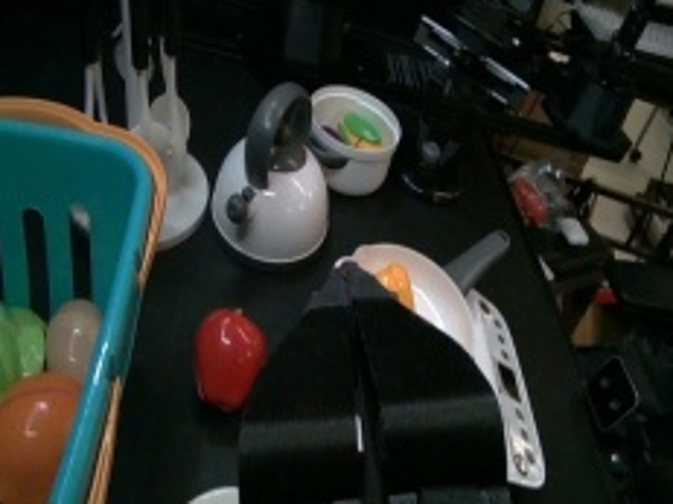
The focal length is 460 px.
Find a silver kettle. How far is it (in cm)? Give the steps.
Pixel: (269, 205)
Opposite edges: (218, 186), (318, 167)
Span in the image = sqrt((318 - 218)^2 + (186 - 167)^2) = 102 px
Real span ≈ 9.6 cm
Distance from the camera = focal length * real span / span in the image = 460 * 9.6 / 102 = 43.3 cm
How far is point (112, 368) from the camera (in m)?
0.203
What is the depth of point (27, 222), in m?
0.316
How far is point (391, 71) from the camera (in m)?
0.779
